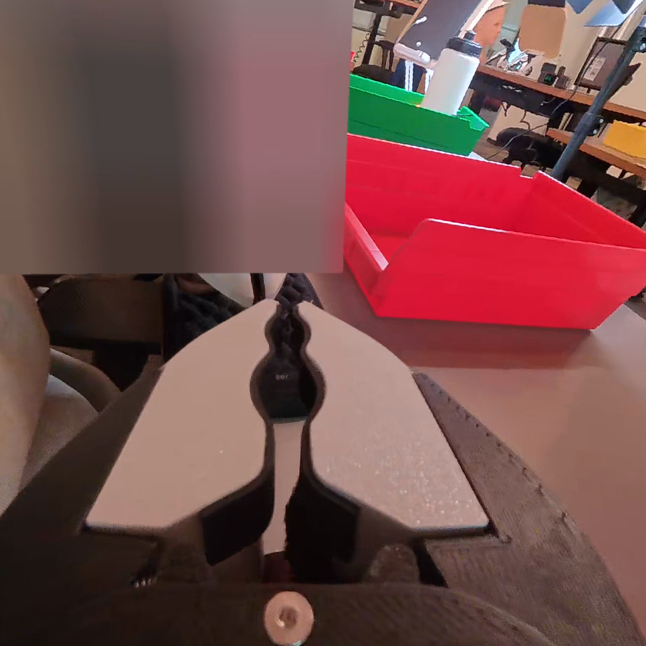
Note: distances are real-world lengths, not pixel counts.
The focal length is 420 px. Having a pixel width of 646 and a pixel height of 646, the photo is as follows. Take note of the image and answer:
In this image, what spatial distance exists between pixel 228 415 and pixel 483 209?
1.839 feet

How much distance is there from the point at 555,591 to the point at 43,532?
2.89 inches

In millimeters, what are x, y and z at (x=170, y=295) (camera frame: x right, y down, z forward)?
(-112, -19, 295)

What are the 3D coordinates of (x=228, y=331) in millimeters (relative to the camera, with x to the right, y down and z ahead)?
(-26, 3, 108)

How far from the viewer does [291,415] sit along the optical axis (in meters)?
0.262

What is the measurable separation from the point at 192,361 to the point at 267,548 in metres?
0.143

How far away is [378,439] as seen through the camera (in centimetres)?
8.0

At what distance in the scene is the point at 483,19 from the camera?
2.830 m

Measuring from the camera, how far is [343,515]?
6.8cm

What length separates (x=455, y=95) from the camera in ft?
2.745

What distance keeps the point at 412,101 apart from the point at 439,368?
0.780 metres

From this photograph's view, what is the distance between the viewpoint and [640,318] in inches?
21.41

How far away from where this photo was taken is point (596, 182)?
2134mm

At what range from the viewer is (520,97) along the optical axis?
8.040 ft

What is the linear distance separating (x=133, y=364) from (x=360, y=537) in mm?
351

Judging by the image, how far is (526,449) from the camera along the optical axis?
30.4 centimetres

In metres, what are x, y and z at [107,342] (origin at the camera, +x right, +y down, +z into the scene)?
(-0.191, 0.018, 0.351)
